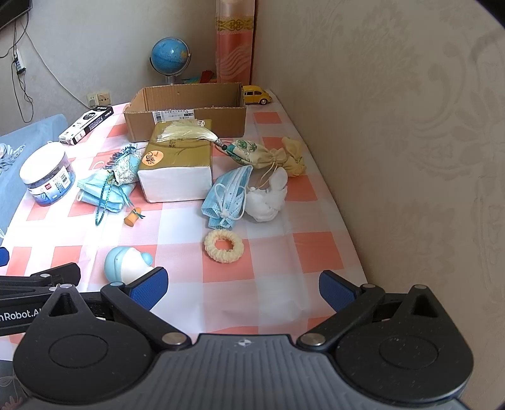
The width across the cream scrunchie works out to 4.4 centimeters.
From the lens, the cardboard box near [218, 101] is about 48.5 centimeters away.
